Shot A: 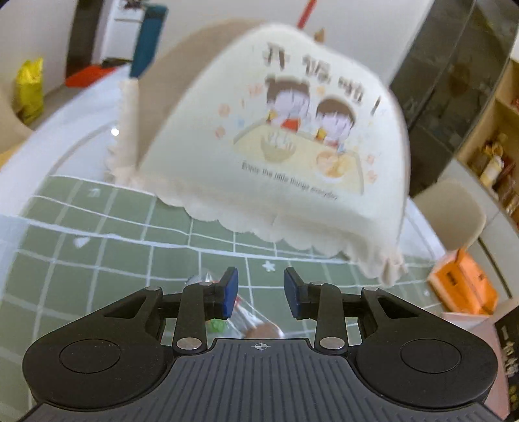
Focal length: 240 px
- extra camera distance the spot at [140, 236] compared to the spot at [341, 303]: 13 cm
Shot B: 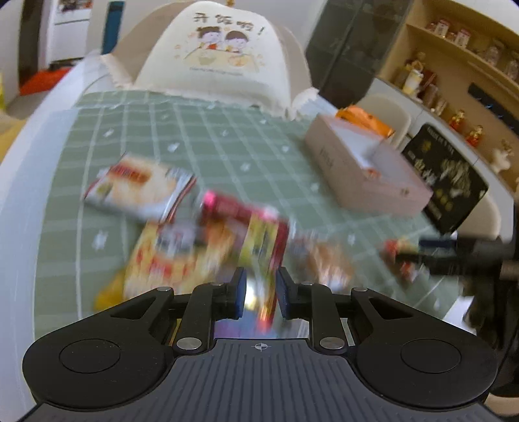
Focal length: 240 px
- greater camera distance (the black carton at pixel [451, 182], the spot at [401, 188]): The black carton at pixel [451, 182]
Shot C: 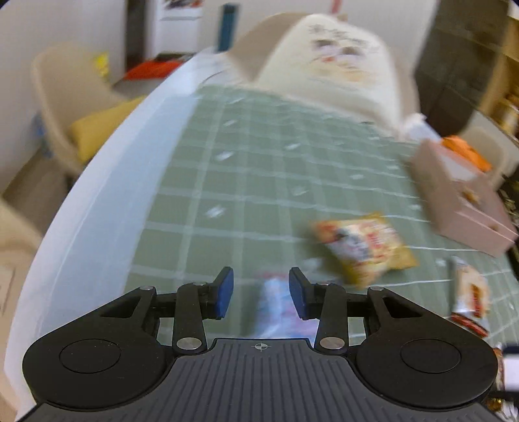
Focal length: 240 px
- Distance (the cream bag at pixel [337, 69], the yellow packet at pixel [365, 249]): 47 cm
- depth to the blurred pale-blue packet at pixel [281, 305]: 18 cm
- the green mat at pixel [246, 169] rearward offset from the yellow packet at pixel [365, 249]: 10 cm
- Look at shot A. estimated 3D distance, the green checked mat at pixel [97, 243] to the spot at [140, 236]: 4 cm
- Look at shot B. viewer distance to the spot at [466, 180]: 37 cm
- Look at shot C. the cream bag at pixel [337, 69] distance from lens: 47 cm
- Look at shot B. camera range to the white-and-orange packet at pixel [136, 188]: 22 cm
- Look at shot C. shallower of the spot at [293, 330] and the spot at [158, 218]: The spot at [293, 330]
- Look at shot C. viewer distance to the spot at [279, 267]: 22 cm
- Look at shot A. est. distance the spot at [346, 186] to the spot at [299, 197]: 6 cm
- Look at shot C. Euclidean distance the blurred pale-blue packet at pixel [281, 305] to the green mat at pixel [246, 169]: 18 cm
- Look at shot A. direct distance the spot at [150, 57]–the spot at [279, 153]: 50 cm
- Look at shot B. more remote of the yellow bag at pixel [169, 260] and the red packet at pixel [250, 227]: The red packet
